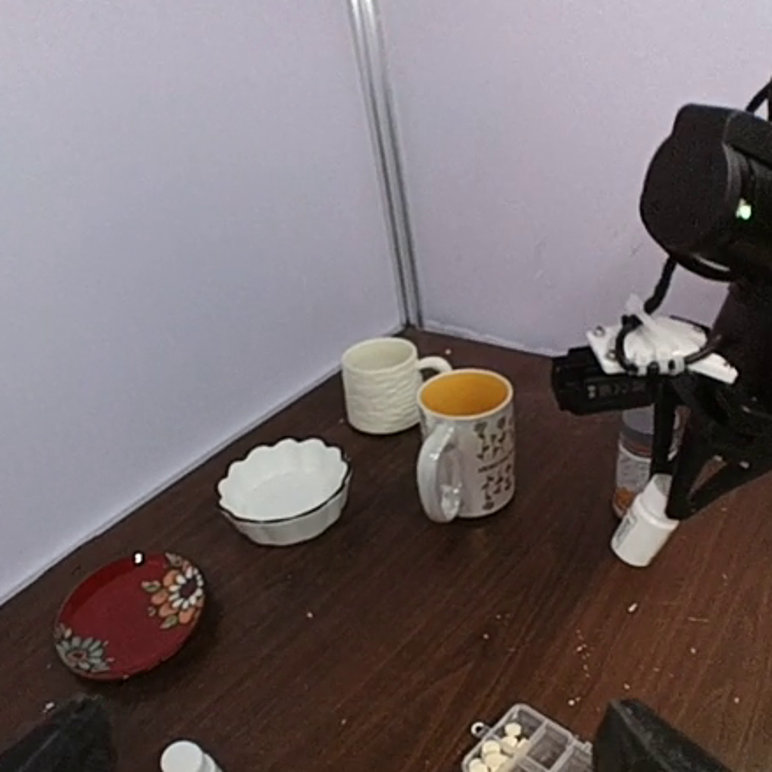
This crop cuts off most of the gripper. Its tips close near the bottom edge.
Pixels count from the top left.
Query: Relative to my gripper, is the flower-patterned mug located at (465, 468) on the left or the right?
Result: right
Query: the move, not forward, that aims the claw at the small white bottle located at (190, 769) in centimeters?
Result: left 10.4; down 24.0
Query: I need the approach-axis distance from the fingertips to the flower-patterned mug located at (465, 468). I need it in centimeters. Number only.
Result: 40.0
